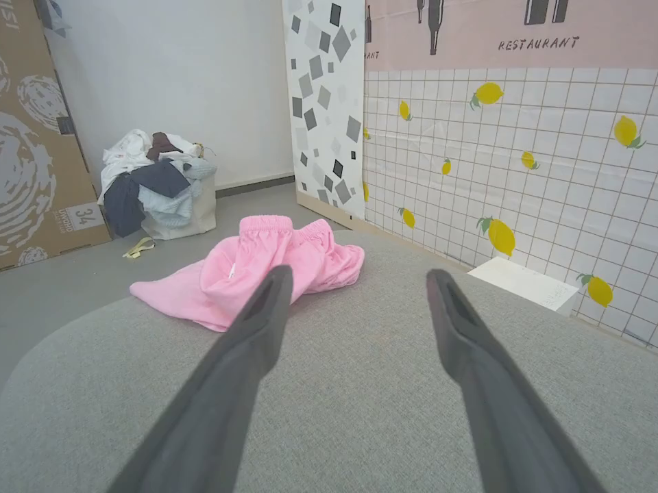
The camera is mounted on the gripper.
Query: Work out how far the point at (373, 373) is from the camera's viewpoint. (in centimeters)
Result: 29.6
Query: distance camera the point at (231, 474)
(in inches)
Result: 2.7
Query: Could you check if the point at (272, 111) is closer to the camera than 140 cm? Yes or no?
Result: no
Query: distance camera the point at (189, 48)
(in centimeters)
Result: 161.9
